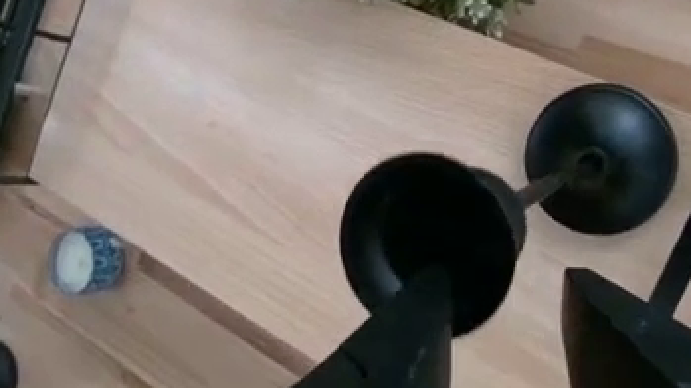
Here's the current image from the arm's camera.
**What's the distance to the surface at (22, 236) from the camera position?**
0.706 m

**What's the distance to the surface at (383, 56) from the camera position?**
0.338 m

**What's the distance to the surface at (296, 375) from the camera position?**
0.543 m

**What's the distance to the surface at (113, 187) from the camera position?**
0.436 m

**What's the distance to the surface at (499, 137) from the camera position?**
0.307 m

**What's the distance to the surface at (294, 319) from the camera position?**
0.367 m

